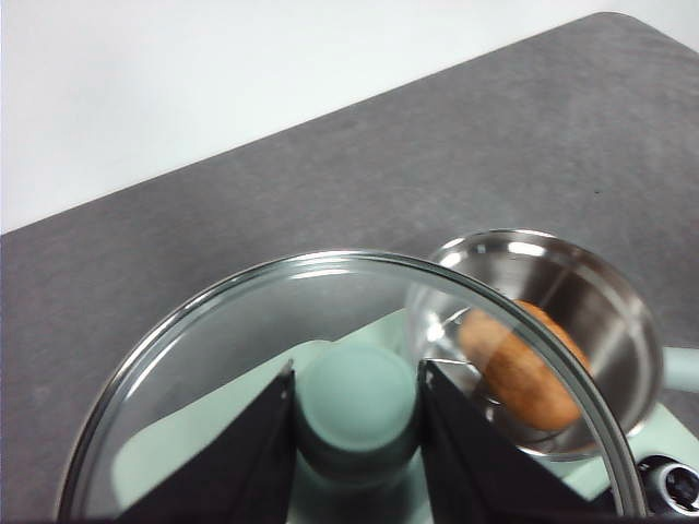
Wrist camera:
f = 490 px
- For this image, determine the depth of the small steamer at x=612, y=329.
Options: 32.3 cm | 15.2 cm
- 32.3 cm
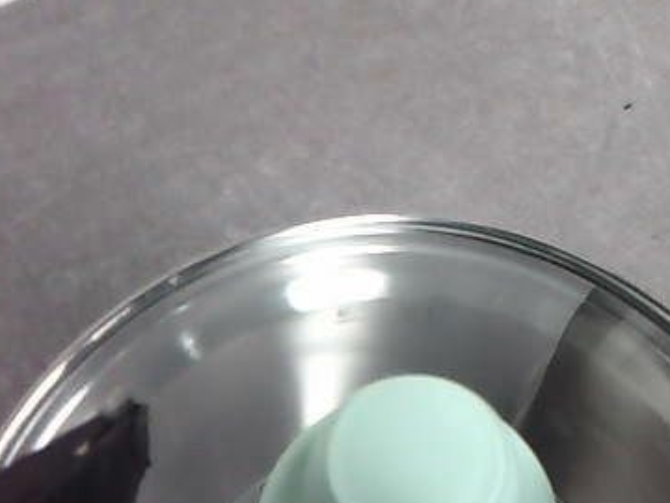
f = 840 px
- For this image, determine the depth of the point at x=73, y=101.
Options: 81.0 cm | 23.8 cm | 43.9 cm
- 43.9 cm
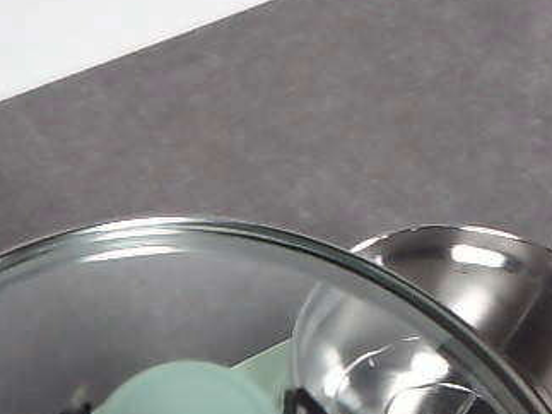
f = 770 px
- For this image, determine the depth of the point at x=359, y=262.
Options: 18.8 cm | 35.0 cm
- 18.8 cm
